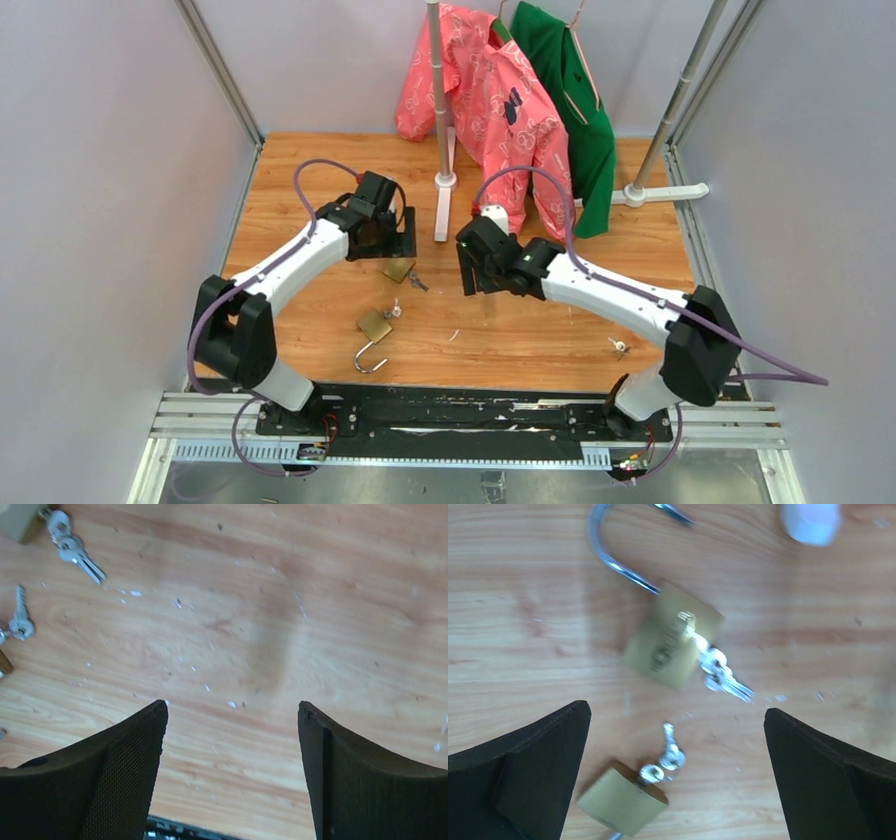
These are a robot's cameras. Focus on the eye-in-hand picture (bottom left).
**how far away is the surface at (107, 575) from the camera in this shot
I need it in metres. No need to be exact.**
Roughly 0.26 m.

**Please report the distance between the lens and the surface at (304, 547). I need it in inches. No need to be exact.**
Roughly 9 in.

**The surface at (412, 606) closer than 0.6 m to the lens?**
Yep.

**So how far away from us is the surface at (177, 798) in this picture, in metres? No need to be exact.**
Roughly 0.30 m.

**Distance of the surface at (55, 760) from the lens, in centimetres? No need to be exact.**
Roughly 8 cm.

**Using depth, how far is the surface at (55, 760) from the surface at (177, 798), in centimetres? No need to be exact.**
Roughly 24 cm.

